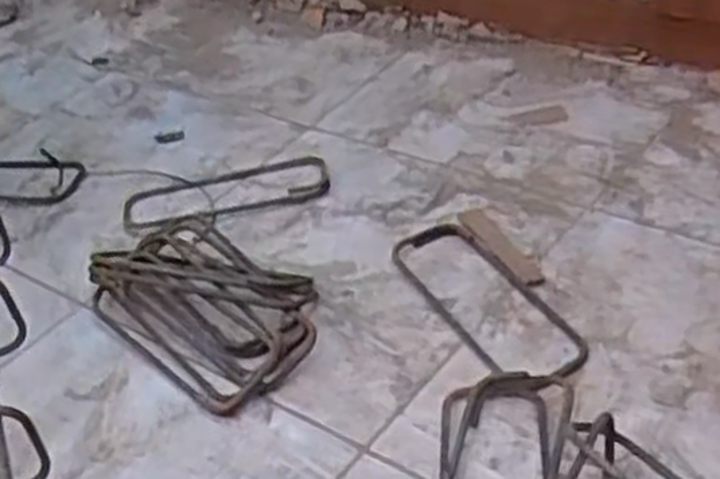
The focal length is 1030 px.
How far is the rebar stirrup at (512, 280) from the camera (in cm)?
103.8
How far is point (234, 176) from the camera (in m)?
1.246
